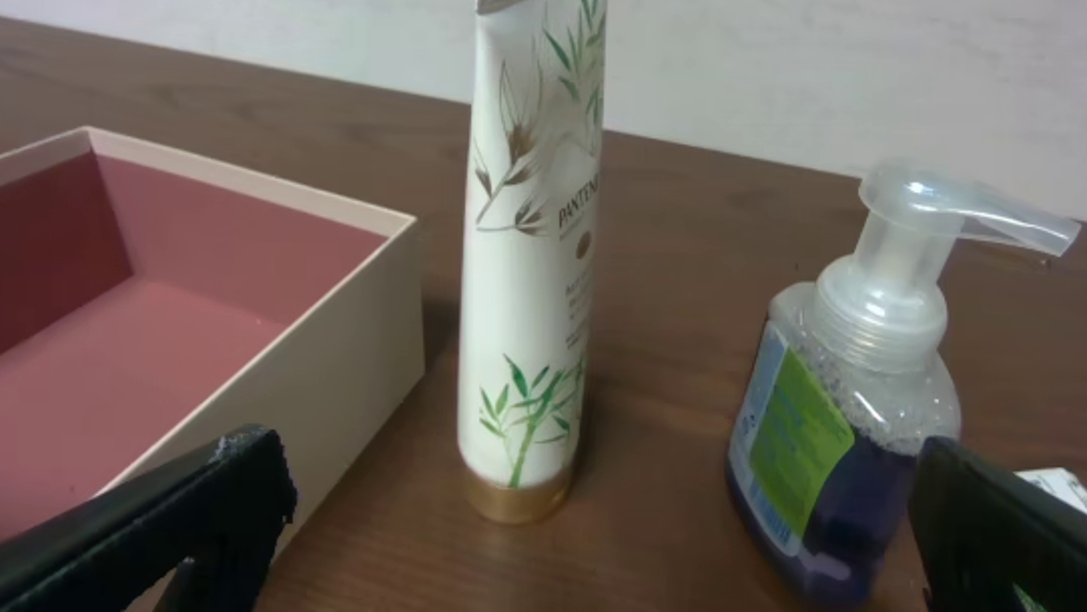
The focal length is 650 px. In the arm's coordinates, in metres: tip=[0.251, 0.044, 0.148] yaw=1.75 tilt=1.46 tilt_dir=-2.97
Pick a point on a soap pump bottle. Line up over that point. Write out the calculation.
Soap pump bottle: pixel (851, 394)
Going straight down, the gripper lands: below the picture
Offset right in the picture ≈ 0.086 m
Offset up in the picture ≈ 0.088 m
Picture right, in the arm's axes = (cos(yaw), sin(yaw)) = (cos(1.75), sin(1.75)) = (-0.178, 0.984)
Picture up, in the arm's axes = (-sin(yaw), cos(yaw)) = (-0.984, -0.178)
Move = offset right * picture right + offset up * picture up = 0.086 * (-0.178, 0.984) + 0.088 * (-0.984, -0.178) = (-0.102, 0.069) m
New position = tip + move = (0.251, 0.044) + (-0.102, 0.069) = (0.149, 0.113) m
Length of the move = sqrt((-0.102)^2 + 0.069^2) = 0.123 m
Lined up to begin with (within 0.02 m)? 0.123 >= 0.02, so no
